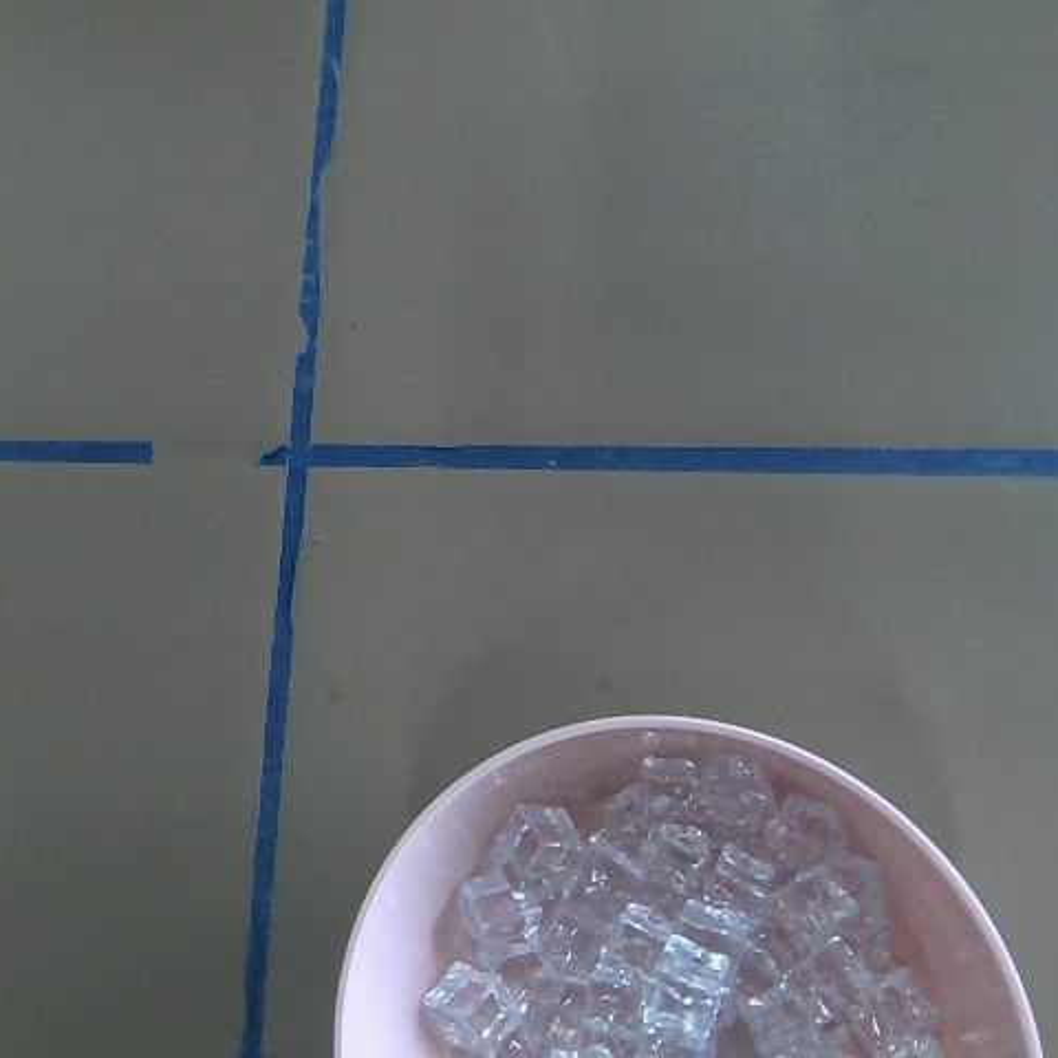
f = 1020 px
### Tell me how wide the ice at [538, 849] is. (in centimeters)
Looks like 2.9 centimeters.

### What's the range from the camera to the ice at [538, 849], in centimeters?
Estimated at 36.2 centimeters.

